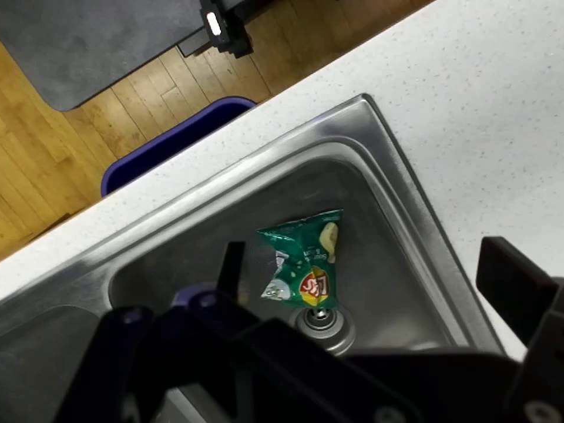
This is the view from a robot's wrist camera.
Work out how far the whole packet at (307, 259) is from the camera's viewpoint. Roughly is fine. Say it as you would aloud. Fifty-nine centimetres
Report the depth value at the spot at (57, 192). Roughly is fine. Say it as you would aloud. One hundred forty-one centimetres
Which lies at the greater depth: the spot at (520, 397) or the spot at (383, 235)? The spot at (383, 235)
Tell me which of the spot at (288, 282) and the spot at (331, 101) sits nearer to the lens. The spot at (331, 101)
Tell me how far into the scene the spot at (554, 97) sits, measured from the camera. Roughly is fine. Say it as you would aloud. Forty-five centimetres
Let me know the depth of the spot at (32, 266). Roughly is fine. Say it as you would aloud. Fifty-three centimetres
